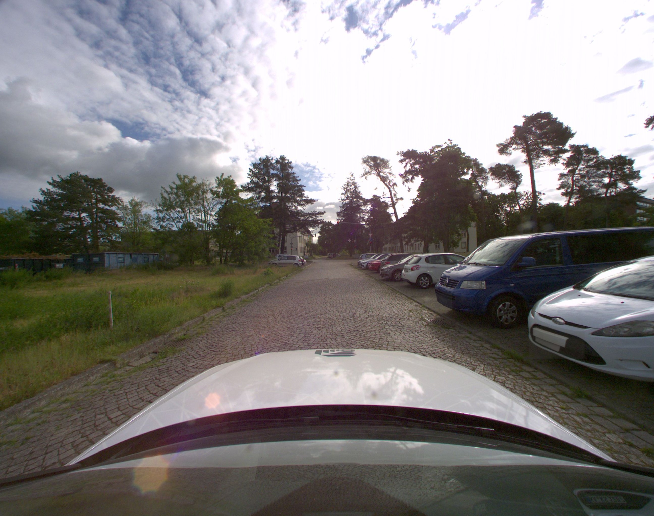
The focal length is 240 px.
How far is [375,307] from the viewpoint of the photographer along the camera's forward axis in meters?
6.91

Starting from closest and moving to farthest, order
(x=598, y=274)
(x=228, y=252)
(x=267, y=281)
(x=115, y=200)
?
(x=598, y=274), (x=267, y=281), (x=228, y=252), (x=115, y=200)

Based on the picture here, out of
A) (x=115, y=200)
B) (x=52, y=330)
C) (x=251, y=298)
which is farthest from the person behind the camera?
(x=115, y=200)

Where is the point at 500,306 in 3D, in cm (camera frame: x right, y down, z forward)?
(344, 101, 498)

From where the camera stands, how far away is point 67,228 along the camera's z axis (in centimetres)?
4455

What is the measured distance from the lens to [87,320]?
196 inches

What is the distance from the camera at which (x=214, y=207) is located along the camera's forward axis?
2959cm

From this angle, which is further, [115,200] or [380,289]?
[115,200]

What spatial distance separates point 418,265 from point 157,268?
63.3 ft

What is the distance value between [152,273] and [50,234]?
42806 mm

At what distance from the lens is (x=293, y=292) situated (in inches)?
389

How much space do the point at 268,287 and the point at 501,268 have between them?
9.97 meters

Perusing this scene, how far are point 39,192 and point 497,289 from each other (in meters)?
67.8

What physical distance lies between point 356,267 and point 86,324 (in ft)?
76.9

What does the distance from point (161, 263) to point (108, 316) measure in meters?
20.7

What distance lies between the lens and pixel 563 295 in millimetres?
3707

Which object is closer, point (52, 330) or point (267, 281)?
point (52, 330)

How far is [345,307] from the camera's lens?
6.80 meters

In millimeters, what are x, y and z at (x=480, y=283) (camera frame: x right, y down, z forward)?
(3058, 539, 5045)

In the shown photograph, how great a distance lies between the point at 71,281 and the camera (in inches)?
526

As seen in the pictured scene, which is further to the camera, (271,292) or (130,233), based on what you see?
(130,233)

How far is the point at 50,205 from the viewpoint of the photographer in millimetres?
43806

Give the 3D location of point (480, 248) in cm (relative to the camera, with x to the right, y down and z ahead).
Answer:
(396, -23, 651)
